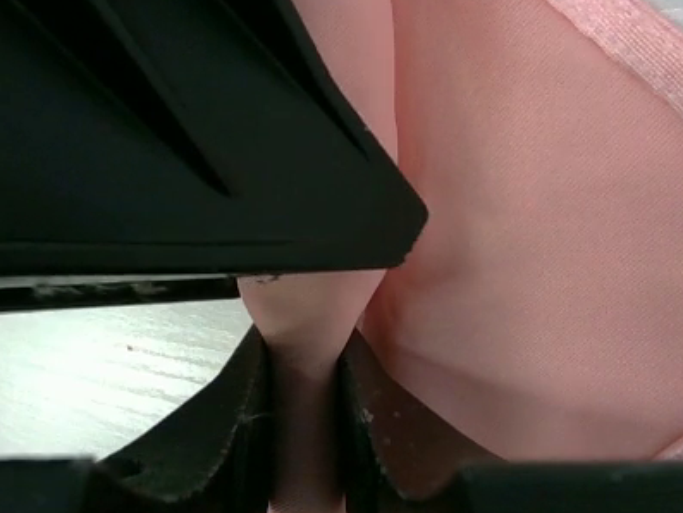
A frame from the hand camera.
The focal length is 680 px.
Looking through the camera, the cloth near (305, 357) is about 128mm away.
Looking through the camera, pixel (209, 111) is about 83mm away.
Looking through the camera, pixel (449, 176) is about 133mm away.
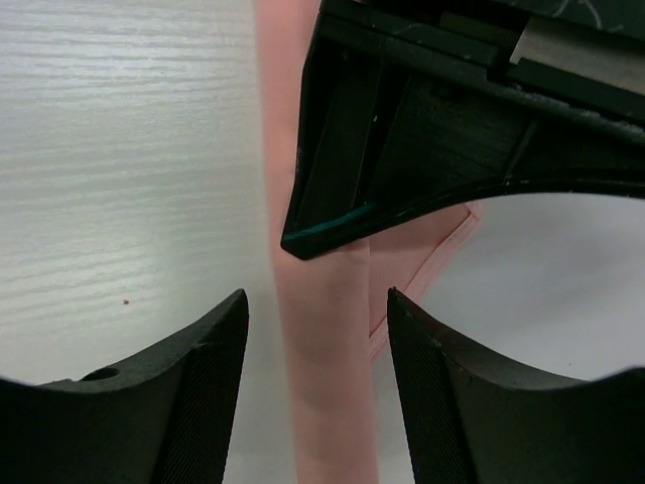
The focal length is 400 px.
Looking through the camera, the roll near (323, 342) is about 174mm away.
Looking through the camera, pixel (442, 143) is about 108mm away.
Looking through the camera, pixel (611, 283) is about 226mm away.
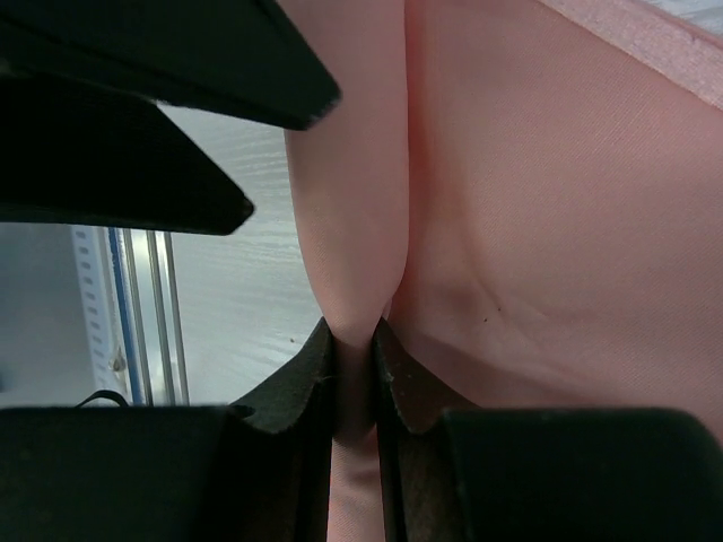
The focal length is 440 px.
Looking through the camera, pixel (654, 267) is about 98mm away.
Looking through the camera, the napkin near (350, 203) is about 121mm away.
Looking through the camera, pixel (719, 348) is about 93mm away.
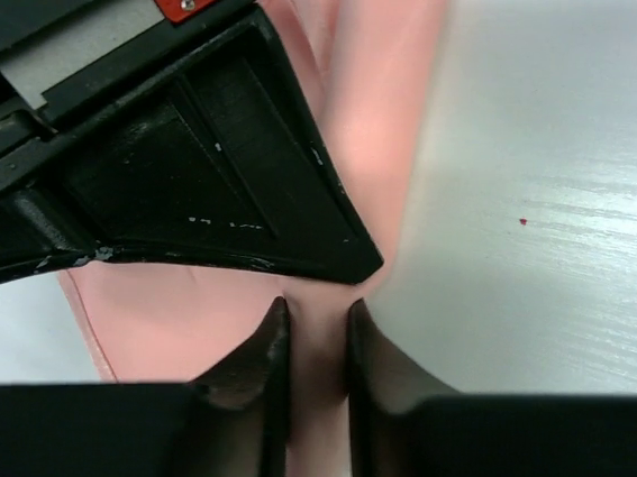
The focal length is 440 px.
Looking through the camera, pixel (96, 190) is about 95mm away.
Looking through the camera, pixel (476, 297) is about 139mm away.
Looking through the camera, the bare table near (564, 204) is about 130mm away.
